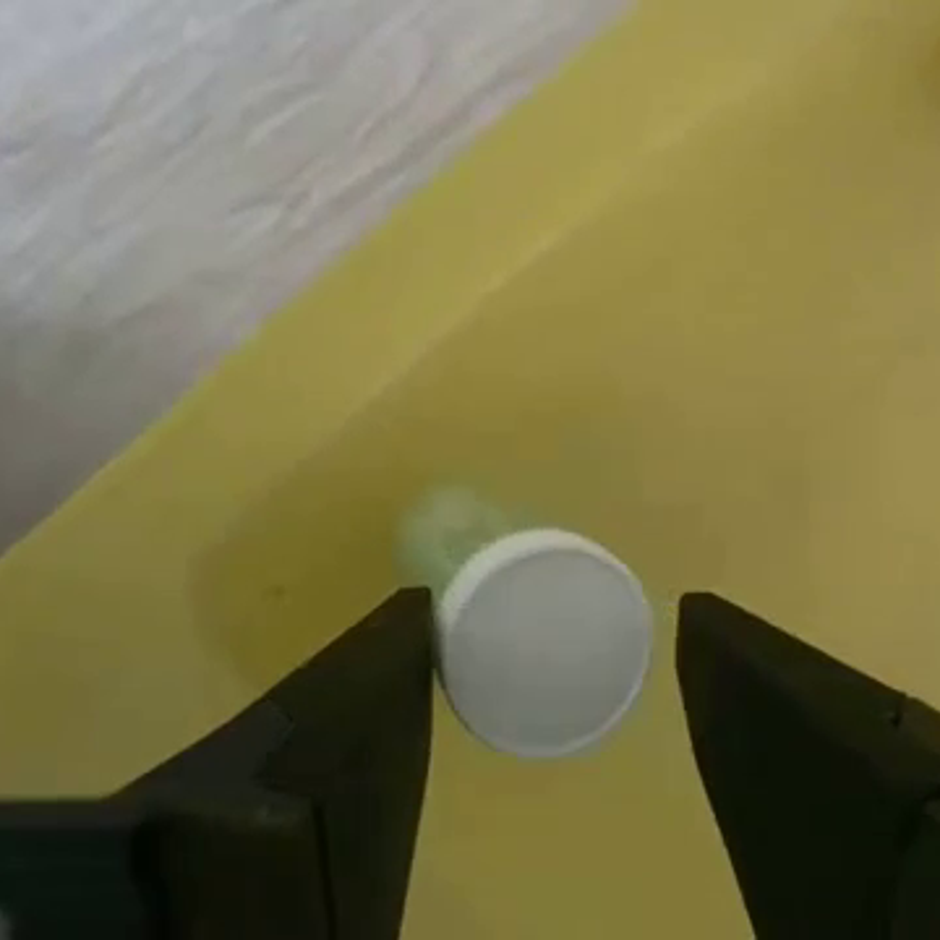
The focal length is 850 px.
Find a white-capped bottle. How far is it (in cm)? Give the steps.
Pixel: (539, 641)
Endpoints: (473, 730), (552, 528)
Apparent size = sqrt((552 - 473)^2 + (730 - 528)^2) = 217 px
Physical size ≈ 2.5 cm
Depth = focal length * physical size / apparent size = 850 * 2.5 / 217 = 9.8 cm
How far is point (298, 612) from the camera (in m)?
0.159
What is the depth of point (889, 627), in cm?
16.4
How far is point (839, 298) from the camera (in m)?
0.155
